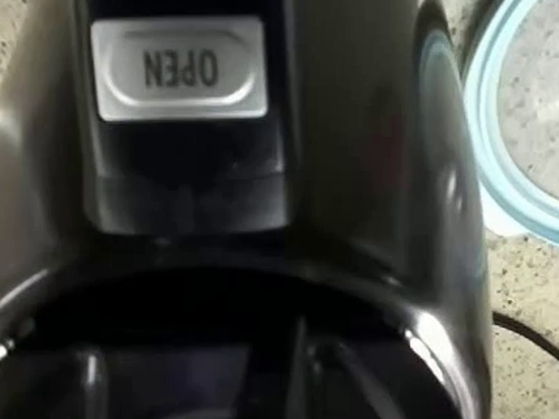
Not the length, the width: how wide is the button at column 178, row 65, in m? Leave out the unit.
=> 0.018
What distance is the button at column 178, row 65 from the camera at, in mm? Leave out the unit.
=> 177
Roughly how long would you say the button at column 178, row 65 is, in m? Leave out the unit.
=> 0.031
